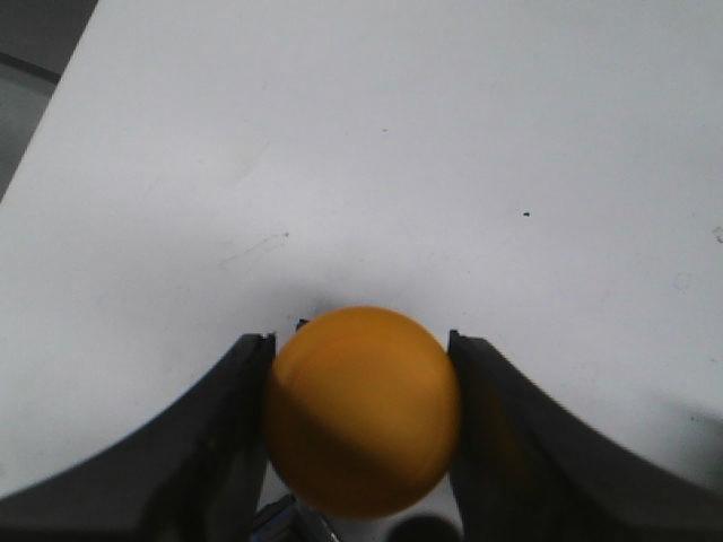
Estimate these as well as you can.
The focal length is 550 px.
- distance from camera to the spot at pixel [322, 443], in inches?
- 4.1 inches
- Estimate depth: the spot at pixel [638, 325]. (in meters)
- 0.189 meters
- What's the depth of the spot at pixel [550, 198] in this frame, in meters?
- 0.195 meters
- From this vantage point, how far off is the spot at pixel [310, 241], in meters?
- 0.188 meters
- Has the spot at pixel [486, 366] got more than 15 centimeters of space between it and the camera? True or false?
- False
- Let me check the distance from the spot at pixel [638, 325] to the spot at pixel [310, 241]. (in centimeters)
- 11.5 centimeters
